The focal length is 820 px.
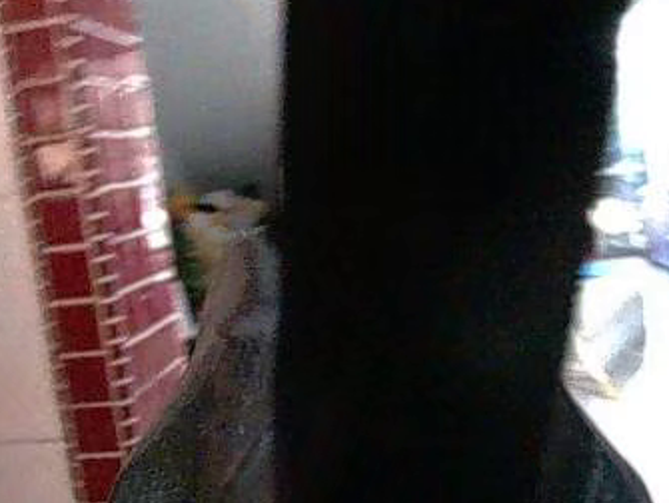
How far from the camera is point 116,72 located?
2.604 ft

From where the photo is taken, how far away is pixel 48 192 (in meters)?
0.723

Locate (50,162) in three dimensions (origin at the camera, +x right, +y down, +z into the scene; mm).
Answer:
(-255, -80, 719)

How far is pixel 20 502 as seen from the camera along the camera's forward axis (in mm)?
779

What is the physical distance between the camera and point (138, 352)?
76.9cm

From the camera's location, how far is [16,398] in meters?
0.767

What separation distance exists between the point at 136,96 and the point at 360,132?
0.817 metres

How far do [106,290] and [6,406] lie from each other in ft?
0.544

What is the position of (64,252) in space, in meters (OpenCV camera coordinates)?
(-0.245, 0.001, 0.729)

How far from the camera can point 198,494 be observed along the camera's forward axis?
2.41 inches

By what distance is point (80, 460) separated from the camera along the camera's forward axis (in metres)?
0.754

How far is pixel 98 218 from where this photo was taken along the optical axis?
721 mm

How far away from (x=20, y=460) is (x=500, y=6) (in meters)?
0.813

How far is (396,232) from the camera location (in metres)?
0.060

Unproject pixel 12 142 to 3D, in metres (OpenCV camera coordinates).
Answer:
(-0.292, -0.099, 0.725)
